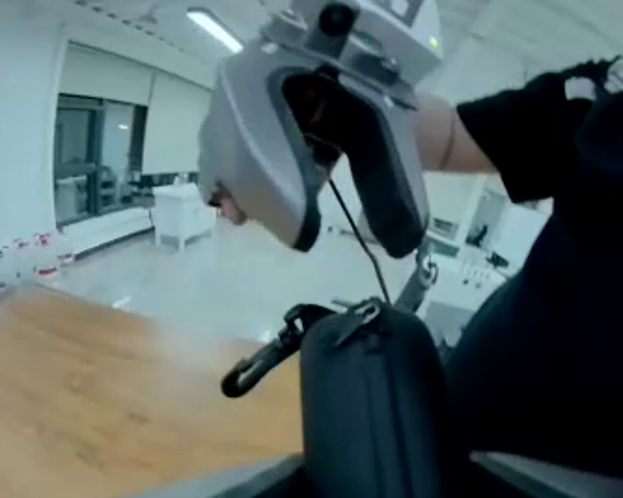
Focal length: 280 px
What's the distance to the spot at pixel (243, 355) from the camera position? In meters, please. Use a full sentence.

The z-distance from the camera to the spot at pixel (243, 355) is 0.5 meters.

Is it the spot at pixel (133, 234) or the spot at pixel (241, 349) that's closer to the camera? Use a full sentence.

The nearer to the camera, of the spot at pixel (133, 234) and the spot at pixel (241, 349), is the spot at pixel (241, 349).

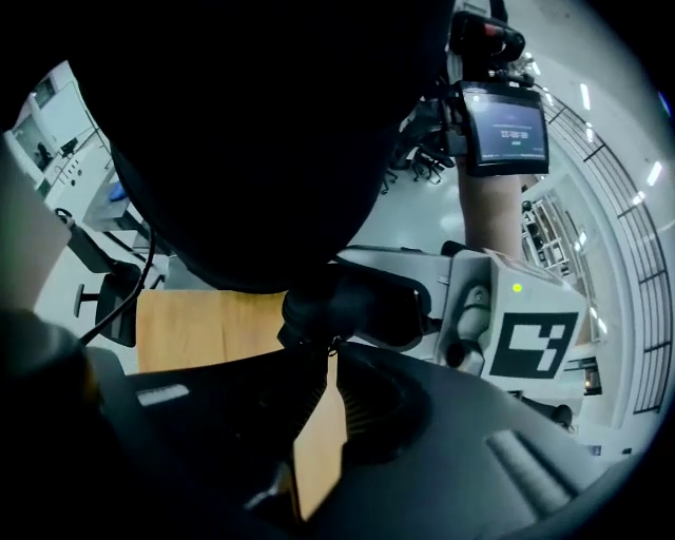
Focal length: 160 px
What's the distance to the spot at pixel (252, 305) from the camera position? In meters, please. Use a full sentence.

The z-distance from the camera to the spot at pixel (252, 305) is 0.4 meters.

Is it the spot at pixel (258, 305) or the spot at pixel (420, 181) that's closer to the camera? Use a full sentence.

The nearer to the camera, of the spot at pixel (258, 305) and the spot at pixel (420, 181), is the spot at pixel (258, 305).

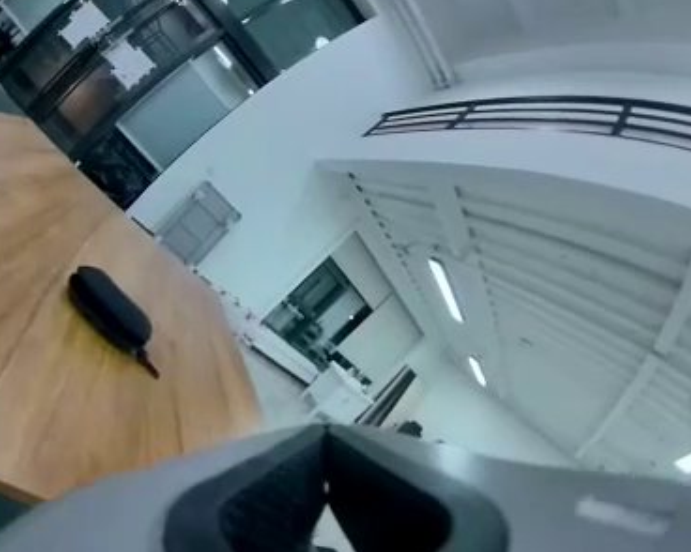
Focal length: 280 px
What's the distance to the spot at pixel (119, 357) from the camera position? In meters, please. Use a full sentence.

The z-distance from the camera to the spot at pixel (119, 357) is 0.3 meters.

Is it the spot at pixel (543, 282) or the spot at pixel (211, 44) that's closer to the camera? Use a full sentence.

The nearer to the camera, of the spot at pixel (543, 282) and the spot at pixel (211, 44), is the spot at pixel (543, 282).

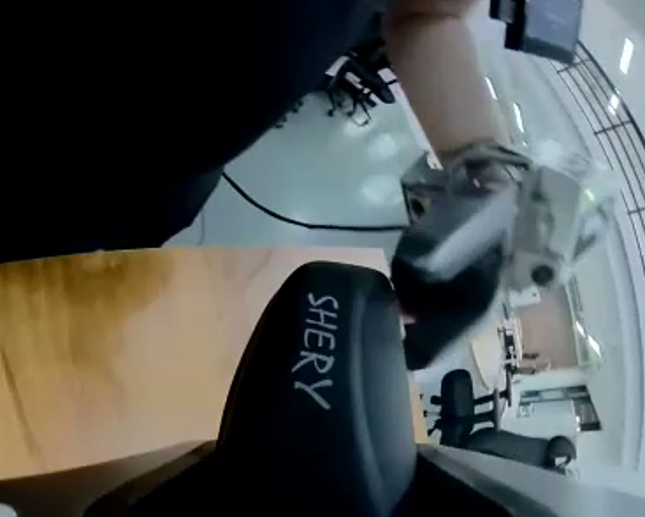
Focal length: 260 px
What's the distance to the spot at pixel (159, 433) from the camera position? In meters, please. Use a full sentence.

The z-distance from the camera to the spot at pixel (159, 433) is 0.2 meters.

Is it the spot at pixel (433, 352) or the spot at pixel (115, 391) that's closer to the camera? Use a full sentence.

The nearer to the camera, of the spot at pixel (433, 352) and the spot at pixel (115, 391), is the spot at pixel (433, 352).

